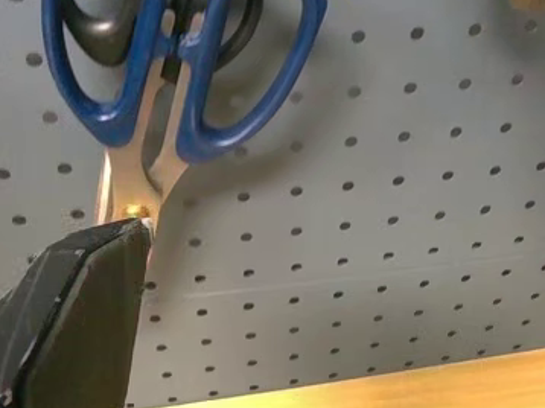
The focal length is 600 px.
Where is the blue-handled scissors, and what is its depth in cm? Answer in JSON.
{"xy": [163, 55], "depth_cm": 19.9}
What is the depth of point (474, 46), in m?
0.247
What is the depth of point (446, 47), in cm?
24.5
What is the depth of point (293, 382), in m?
0.366
